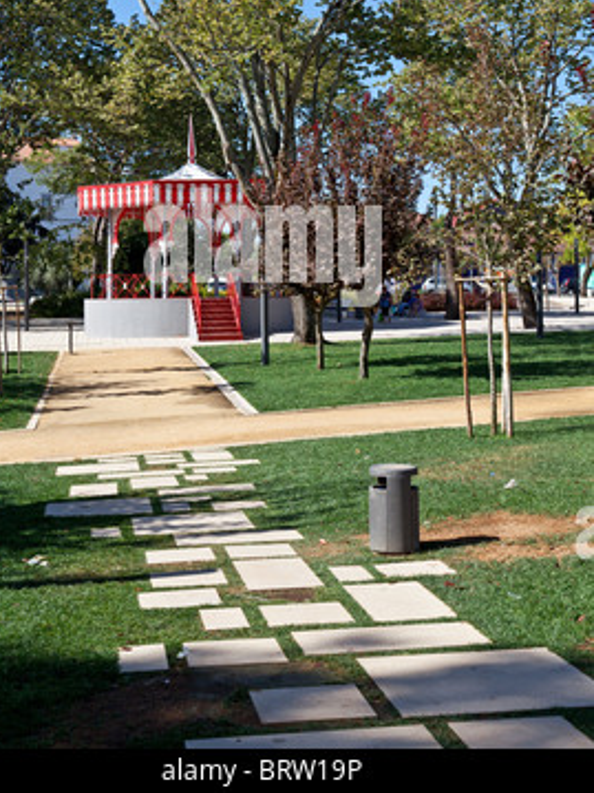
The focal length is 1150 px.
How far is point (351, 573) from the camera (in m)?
8.719
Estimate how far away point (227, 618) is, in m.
7.523
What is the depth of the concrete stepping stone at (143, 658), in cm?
668.8
